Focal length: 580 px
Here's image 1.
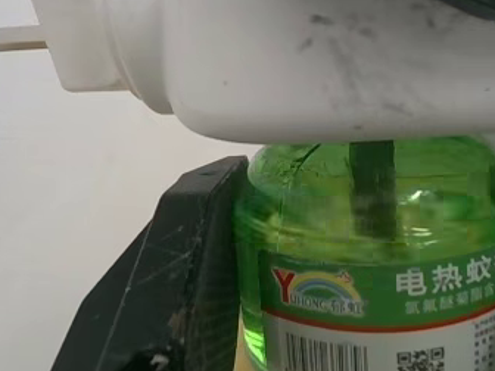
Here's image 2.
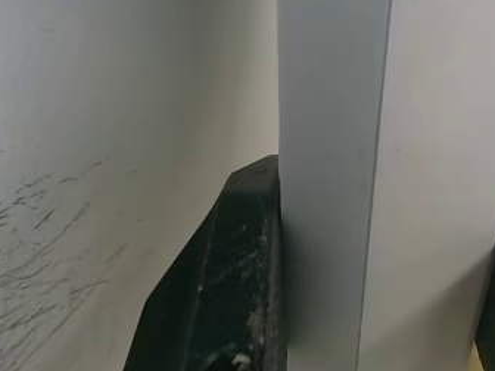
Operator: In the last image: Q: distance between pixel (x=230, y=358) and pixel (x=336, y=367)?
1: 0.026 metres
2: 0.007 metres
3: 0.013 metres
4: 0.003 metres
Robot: 1
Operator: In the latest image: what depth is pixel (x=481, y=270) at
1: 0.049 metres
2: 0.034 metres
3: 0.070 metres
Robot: 3
